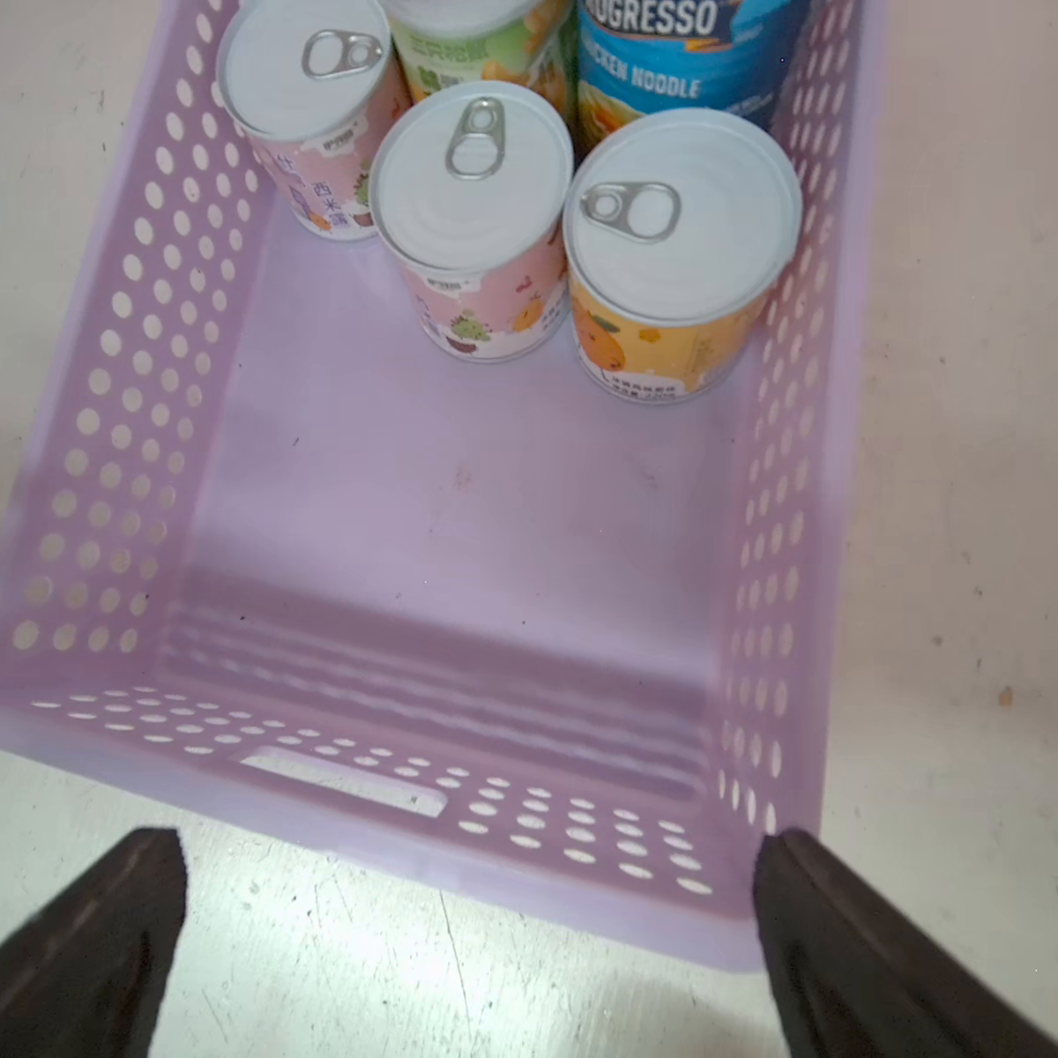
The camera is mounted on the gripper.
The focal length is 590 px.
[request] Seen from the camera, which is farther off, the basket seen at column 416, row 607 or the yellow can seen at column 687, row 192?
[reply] the basket
